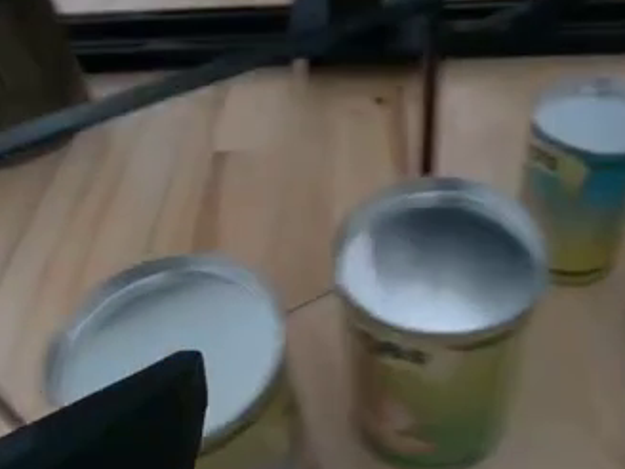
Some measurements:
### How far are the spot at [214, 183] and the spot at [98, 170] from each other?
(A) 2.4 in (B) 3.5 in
B

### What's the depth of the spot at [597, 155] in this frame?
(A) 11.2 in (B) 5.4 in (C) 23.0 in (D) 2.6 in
A

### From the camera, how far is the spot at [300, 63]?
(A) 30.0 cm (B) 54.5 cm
B

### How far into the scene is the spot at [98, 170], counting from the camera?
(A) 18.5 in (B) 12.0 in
A

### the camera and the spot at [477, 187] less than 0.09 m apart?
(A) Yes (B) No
B

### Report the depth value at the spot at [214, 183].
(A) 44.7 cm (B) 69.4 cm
A

